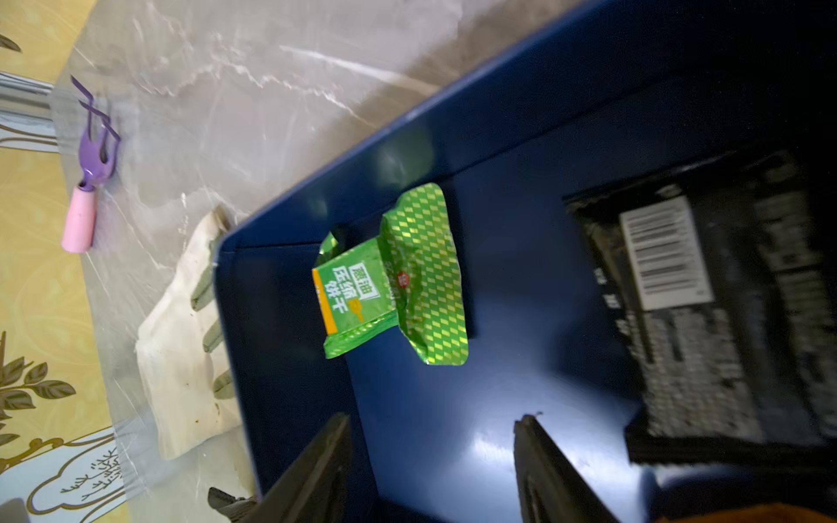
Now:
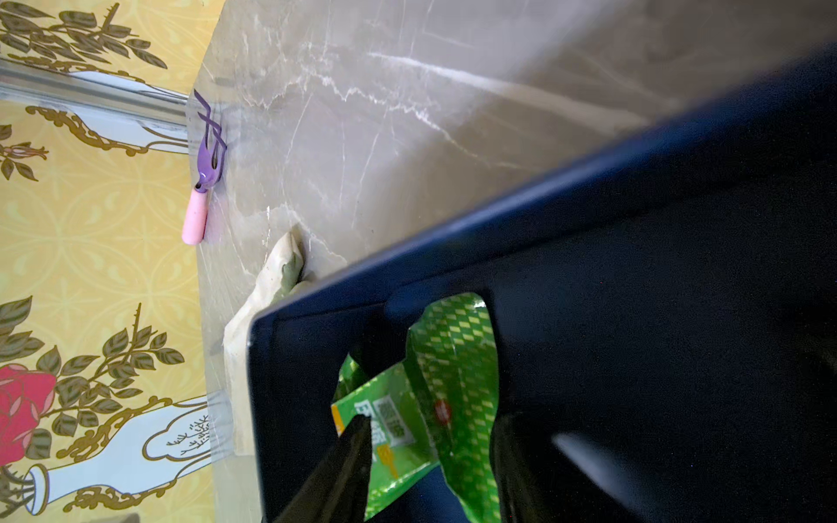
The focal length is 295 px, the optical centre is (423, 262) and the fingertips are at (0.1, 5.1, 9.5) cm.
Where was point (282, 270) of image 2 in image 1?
[209, 246]
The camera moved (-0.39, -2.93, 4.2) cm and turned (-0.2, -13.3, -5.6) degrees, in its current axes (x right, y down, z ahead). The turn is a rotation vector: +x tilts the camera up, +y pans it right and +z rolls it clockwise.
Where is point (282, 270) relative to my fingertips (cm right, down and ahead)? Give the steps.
Match in image 1: (209, 246)
Lens distortion: small
Without the rotation = (209, 246) rotated by (0.2, 13.3, 5.6) degrees = (302, 232)
Parallax in y = 232 - 270 = -38 px
Pixels from centre = 232 - 262 = -30 px
Depth = (focal length * move down - pixels from centre * move ahead) / parallax = (295 * (-2.93) - (-30) * 4.2) / (-38) = (-864.35 - (-126)) / (-38) = -738.35 / (-38) = 19.4 cm
Right of the camera = (x - centre x) * depth / focal length = (282 - 423) * 19.4 / 295 = -9.3 cm
Down from the camera = (y - centre y) * depth / focal length = (270 - 262) * 19.4 / 295 = 0.5 cm
Offset = (right, down, depth) - fingertips = (-9.3, 0.5, 19.4) - (0.1, 5.1, 9.5) = (-9.4, -4.6, 9.9) cm
Would closing now pinch that exact spot? no
